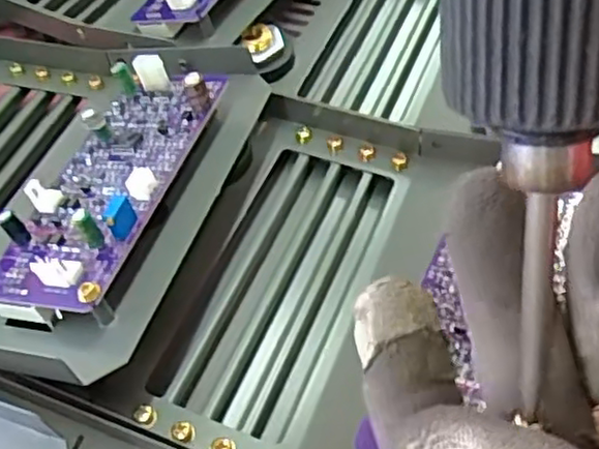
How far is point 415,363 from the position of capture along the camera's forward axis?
15.3cm

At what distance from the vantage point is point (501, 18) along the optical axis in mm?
91

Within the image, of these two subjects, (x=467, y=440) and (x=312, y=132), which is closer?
(x=467, y=440)

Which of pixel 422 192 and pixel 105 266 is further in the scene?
pixel 422 192

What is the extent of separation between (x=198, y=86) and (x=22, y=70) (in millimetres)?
122

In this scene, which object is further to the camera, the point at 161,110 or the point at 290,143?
the point at 290,143

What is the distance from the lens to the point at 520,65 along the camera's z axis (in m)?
0.092

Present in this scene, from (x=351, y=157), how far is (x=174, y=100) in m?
0.076

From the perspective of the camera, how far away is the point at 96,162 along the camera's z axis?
25.7 cm

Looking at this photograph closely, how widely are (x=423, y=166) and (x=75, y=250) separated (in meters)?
0.144

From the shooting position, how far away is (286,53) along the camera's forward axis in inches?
13.10

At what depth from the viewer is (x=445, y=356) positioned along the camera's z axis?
15.6 cm

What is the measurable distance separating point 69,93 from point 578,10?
0.273m

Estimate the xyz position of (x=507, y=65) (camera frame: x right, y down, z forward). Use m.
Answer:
(0.027, -0.021, 0.093)

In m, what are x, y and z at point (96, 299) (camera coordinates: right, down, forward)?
(-0.060, 0.022, 0.209)

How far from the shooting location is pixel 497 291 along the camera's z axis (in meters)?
0.140

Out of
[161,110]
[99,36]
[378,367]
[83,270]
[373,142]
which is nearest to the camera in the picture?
[378,367]

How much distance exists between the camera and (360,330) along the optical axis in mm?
161

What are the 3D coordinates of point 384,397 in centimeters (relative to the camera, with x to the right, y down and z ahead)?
(1.8, 3.7, 15.3)

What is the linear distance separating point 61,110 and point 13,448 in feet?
0.550

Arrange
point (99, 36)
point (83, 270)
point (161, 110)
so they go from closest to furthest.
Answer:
point (83, 270), point (161, 110), point (99, 36)

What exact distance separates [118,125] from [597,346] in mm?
192

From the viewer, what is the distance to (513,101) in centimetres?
9.5
